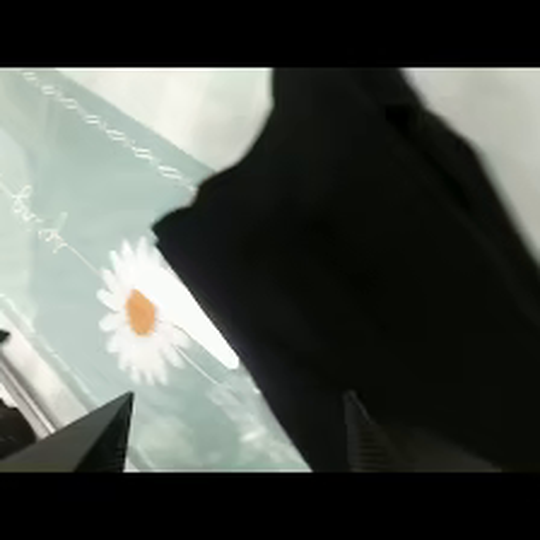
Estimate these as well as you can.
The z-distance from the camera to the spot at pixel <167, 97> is 15 inches.
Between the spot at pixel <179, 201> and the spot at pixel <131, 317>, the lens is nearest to the spot at pixel <179, 201>.
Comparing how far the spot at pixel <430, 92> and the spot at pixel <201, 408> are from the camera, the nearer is the spot at pixel <430, 92>.
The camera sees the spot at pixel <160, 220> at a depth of 16 inches.
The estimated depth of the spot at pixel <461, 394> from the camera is 11 inches.
